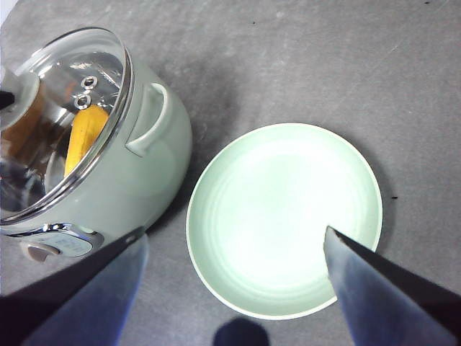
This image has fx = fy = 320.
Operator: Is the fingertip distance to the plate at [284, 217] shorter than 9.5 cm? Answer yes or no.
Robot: no
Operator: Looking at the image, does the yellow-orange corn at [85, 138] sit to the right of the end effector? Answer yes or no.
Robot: no
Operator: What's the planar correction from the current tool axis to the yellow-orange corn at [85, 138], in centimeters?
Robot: 18.2 left; 3.2 down
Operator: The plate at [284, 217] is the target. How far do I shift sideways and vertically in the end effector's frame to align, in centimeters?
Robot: 5.2 right; 9.6 down
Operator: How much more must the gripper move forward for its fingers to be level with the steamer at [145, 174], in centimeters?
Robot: 19.9
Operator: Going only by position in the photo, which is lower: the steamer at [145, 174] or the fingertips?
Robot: the fingertips
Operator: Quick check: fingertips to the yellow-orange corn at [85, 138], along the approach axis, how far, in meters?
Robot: 0.269
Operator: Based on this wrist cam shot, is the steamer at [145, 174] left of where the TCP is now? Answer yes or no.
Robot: yes
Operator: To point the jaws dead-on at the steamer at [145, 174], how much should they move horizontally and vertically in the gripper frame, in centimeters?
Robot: 9.4 left; 5.2 down
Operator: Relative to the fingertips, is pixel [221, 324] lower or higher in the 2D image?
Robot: lower
